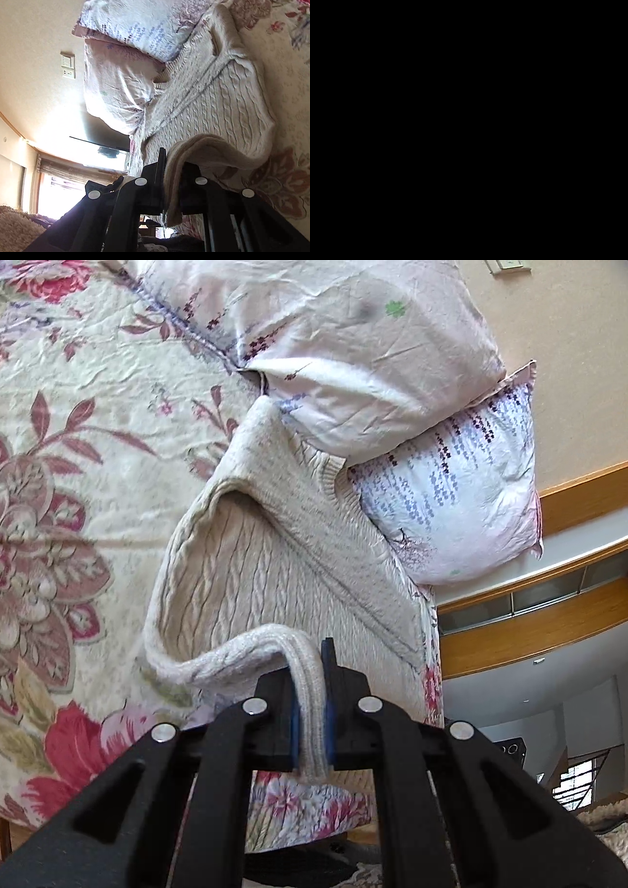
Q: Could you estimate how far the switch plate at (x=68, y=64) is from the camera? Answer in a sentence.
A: It's roughly 643 mm from the lens.
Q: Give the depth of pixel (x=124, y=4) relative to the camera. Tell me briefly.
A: Depth: 294 mm.
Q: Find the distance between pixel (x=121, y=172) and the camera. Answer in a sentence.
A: I'd estimate 2813 mm.
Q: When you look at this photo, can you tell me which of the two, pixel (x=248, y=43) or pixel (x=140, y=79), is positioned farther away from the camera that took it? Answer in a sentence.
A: Pixel (x=140, y=79) is the more distant one.
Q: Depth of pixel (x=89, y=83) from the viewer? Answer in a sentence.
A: It's 589 mm away.
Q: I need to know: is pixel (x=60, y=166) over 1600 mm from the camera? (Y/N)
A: Y
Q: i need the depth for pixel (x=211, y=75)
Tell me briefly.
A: 224 mm.
